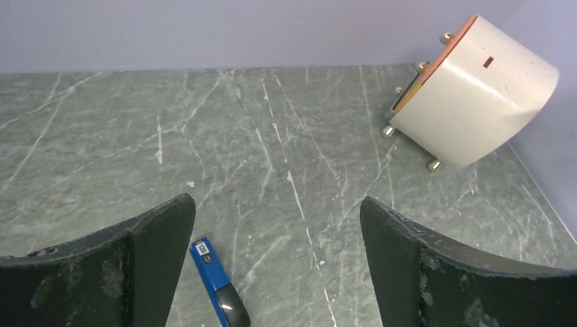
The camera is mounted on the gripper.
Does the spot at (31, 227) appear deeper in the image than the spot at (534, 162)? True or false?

False

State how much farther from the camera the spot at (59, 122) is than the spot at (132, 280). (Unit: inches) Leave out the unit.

16.4

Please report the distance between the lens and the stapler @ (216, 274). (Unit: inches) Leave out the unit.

15.9

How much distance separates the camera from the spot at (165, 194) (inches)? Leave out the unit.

19.2

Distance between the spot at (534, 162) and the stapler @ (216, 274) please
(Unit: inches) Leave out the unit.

32.5

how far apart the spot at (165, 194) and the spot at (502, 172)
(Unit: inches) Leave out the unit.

29.5

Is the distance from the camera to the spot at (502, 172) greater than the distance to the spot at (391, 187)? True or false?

True

